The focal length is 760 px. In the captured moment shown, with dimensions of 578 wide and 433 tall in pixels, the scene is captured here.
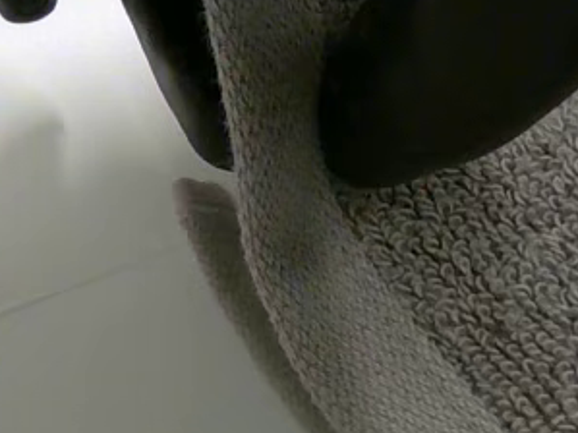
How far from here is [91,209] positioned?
0.596 ft

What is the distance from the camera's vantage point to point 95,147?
19.8cm

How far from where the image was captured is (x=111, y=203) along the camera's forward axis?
18.2 cm

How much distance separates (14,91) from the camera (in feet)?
0.729

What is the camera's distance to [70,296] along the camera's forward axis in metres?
0.164

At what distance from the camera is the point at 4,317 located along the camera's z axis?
16.2 cm

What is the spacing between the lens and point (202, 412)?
0.463 feet
